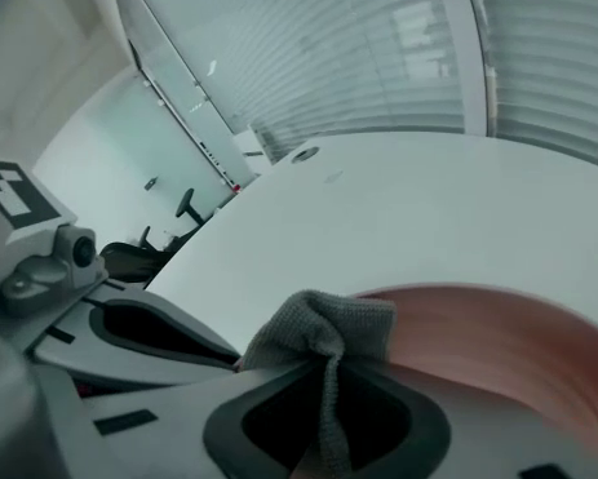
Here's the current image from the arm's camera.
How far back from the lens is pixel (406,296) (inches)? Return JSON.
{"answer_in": 3.6}
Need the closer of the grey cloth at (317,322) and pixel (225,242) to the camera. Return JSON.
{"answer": "grey cloth at (317,322)"}
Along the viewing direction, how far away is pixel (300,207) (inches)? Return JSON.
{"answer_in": 10.6}
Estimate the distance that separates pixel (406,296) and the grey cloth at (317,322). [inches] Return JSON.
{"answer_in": 2.0}
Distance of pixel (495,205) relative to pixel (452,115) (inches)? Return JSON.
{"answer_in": 7.5}
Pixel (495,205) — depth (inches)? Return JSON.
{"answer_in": 4.5}
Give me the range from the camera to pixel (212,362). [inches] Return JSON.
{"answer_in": 3.6}
